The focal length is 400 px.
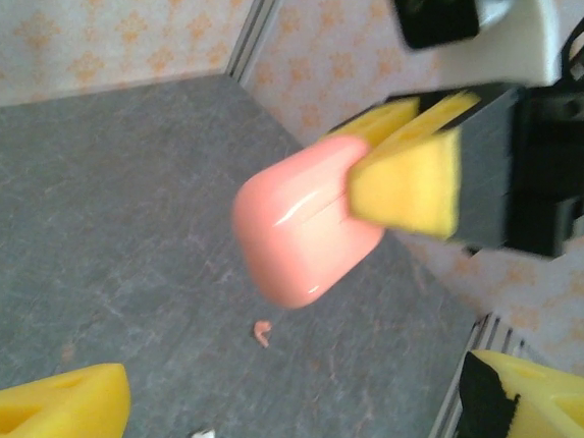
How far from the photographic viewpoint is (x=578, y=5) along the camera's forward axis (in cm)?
54.4

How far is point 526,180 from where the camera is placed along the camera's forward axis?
15.4 centimetres

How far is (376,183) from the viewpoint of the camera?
0.12 m

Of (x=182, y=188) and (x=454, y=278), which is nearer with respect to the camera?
(x=182, y=188)

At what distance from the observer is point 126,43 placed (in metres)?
0.64

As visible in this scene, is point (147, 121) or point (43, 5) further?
point (147, 121)

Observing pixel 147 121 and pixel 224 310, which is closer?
pixel 224 310

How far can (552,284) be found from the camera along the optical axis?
27.11 inches

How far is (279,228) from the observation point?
0.360ft

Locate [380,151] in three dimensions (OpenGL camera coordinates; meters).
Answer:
(0.029, 0.022, -0.132)

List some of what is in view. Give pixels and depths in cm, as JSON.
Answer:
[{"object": "case", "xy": [303, 233], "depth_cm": 11.4}]

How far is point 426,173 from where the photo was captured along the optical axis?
4.92 inches

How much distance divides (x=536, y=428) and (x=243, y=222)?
0.08 meters

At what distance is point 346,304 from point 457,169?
49.8cm

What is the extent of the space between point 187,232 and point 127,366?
195mm

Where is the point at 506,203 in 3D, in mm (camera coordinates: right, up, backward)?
(80, 6, -151)

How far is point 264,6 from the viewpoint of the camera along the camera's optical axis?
781mm

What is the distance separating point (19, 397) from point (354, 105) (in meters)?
0.77
